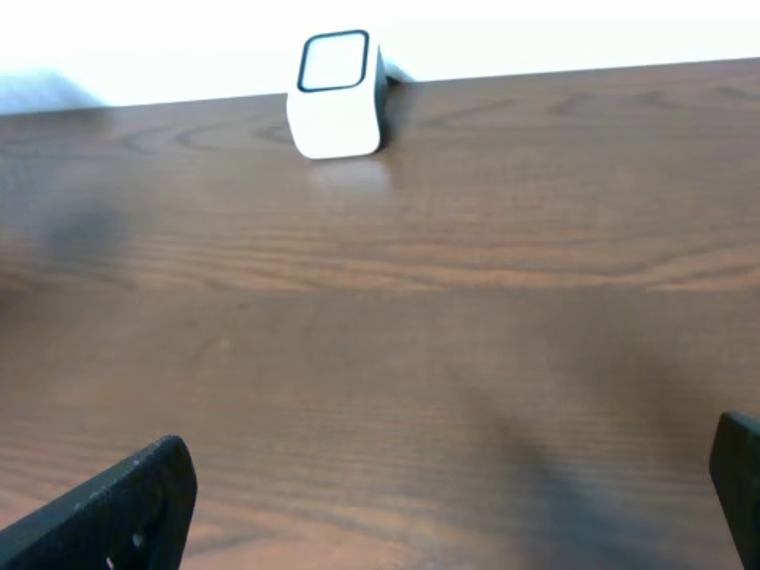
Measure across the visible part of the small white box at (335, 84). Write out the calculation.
Real span ≈ 12.8 cm
Opposite edges: (331, 33), (341, 155)
Span in the image = √((341 − 331)² + (155 − 33)²) = 122 px
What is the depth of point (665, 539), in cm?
24.6
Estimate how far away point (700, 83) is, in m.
0.536
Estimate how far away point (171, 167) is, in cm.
56.8
